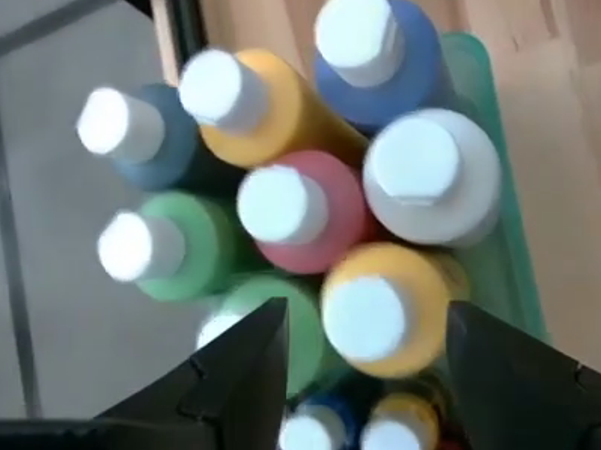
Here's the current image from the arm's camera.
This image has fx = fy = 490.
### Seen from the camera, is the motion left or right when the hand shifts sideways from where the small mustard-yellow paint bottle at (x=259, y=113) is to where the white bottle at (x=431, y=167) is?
right

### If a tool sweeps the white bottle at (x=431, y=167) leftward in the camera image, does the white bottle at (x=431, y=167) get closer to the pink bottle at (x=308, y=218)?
yes

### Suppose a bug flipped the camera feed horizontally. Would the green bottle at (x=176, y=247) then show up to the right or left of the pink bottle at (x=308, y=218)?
right

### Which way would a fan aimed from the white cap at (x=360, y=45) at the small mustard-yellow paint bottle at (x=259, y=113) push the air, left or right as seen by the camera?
left

